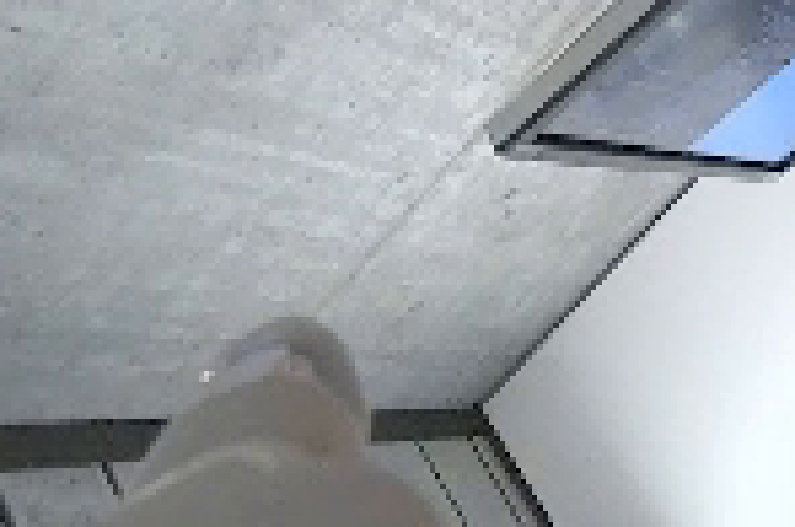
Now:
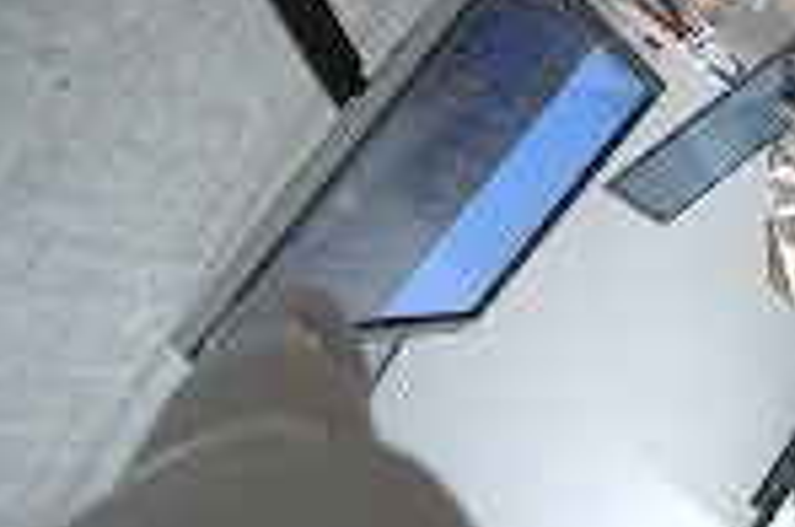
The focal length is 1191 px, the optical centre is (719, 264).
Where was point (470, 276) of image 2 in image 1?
[783, 129]
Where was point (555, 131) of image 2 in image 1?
out of view
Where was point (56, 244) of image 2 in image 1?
[408, 6]
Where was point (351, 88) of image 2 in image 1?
out of view
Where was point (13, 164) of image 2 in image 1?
out of view
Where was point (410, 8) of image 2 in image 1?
out of view
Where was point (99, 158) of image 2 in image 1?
out of view
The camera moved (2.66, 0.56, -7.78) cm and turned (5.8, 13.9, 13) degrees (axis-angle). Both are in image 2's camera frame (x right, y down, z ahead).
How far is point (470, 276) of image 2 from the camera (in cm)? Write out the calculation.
In image 1: (783, 129)
Lens distortion: small, but non-square pixels can throw off triangulation
Estimated depth ~ 131.6 cm
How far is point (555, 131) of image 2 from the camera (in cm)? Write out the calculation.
In image 1: out of view, so can't triangulate
Estimated depth ~ 122.4 cm
